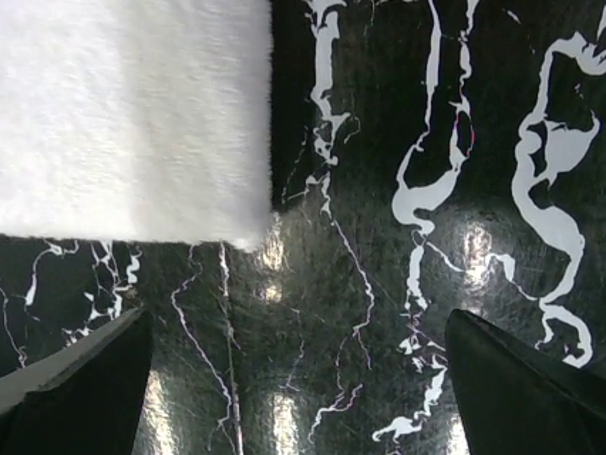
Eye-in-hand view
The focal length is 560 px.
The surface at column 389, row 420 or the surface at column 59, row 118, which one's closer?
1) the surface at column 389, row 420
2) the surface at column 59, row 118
2
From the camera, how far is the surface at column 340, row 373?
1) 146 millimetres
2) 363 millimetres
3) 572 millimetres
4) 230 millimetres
4
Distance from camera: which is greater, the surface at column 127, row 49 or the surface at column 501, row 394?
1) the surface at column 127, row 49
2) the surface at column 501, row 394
1
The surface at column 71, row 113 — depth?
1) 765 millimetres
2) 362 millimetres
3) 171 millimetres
3
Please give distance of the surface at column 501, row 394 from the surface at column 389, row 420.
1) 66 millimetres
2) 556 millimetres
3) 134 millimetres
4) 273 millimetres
3
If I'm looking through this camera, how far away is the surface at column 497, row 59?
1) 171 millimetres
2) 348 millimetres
1
